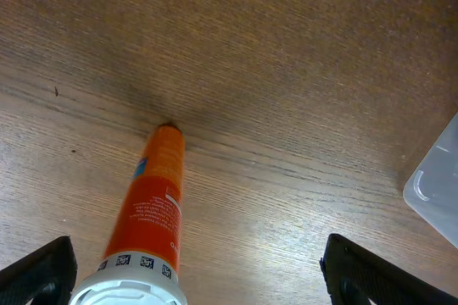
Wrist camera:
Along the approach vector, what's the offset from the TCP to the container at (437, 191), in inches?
5 in.
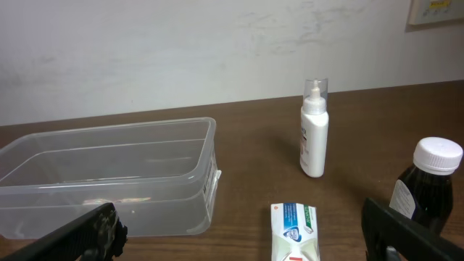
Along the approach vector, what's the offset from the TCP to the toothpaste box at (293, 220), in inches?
4 in.
